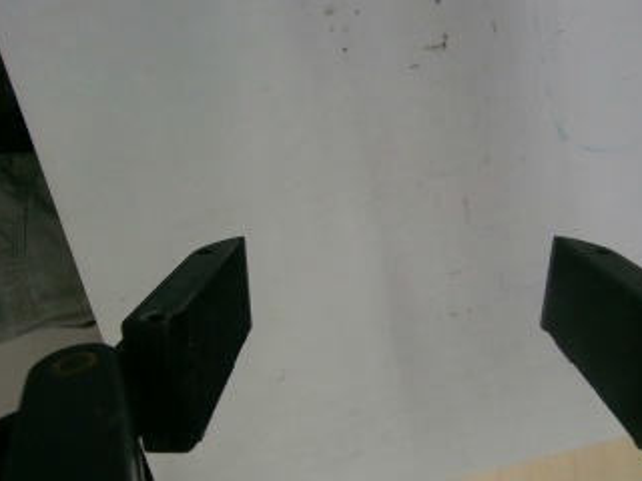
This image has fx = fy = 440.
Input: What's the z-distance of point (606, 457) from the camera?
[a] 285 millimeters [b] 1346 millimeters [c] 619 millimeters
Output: [a] 285 millimeters
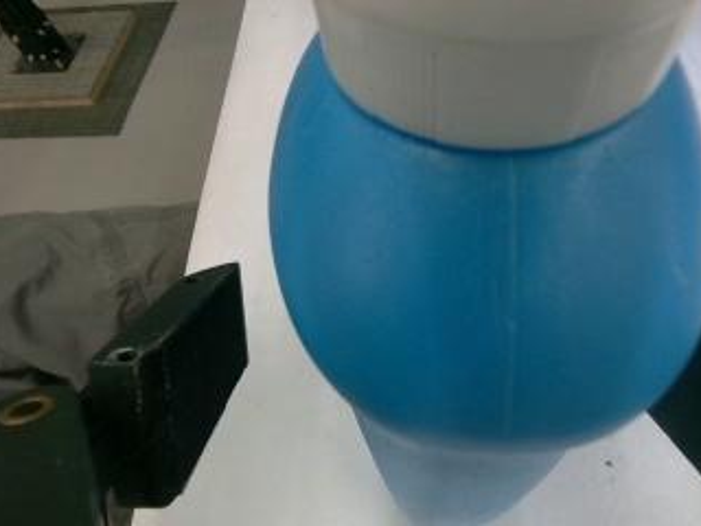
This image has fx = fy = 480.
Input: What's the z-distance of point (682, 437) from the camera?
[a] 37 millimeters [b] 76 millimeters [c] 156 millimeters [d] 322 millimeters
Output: [b] 76 millimeters
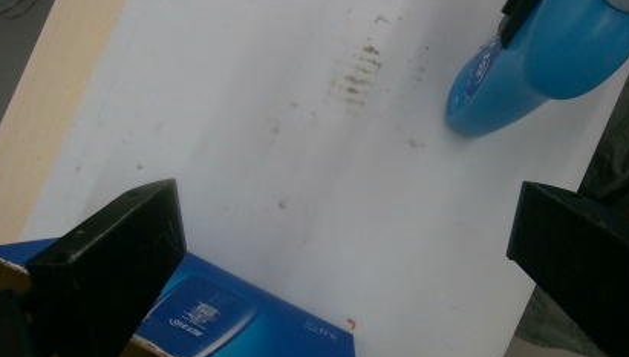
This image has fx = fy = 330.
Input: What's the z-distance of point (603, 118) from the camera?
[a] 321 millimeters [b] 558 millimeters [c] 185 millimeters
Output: [a] 321 millimeters
